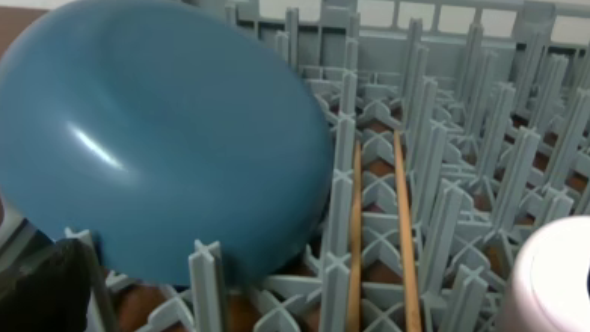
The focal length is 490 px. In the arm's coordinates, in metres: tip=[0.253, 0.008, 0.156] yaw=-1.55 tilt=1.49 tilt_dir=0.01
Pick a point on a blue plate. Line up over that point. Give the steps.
Blue plate: at (156, 142)
Spot straight below the gripper: below the picture
Offset right in the picture ≈ -0.080 m
Offset up in the picture ≈ 0.114 m
Picture right, in the arm's axes = (cos(yaw), sin(yaw)) = (cos(-1.55), sin(-1.55)) = (0.021, -1.000)
Picture up, in the arm's axes = (-sin(yaw), cos(yaw)) = (1.000, 0.021)
Move = offset right · picture right + offset up · picture up = -0.080 · (0.021, -1.000) + 0.114 · (1.000, 0.021) = (0.112, 0.082) m
Goal = tip + move = (0.253, 0.008) + (0.112, 0.082) = (0.365, 0.090) m
Distance to move = √(0.112² + 0.082²) = 0.139 m
Already lined up (within 0.02 m)? 0.139 ≥ 0.02, so no
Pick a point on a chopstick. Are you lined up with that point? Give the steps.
Chopstick: at (414, 326)
Spot straight below the gripper: below the picture
Offset right in the picture ≈ 0.044 m
Offset up in the picture ≈ 0.097 m
Picture right, in the arm's axes = (cos(yaw), sin(yaw)) = (cos(-1.55), sin(-1.55)) = (0.021, -1.000)
Picture up, in the arm's axes = (-sin(yaw), cos(yaw)) = (1.000, 0.021)
Move = offset right · picture right + offset up · picture up = 0.044 · (0.021, -1.000) + 0.097 · (1.000, 0.021) = (0.098, -0.042) m
Goal = tip + move = (0.253, 0.008) + (0.098, -0.042) = (0.351, -0.034) m
Distance to move = √(0.098² + (-0.042)²) = 0.107 m
Lined up (within 0.02 m)? 0.107 ≥ 0.02, so no
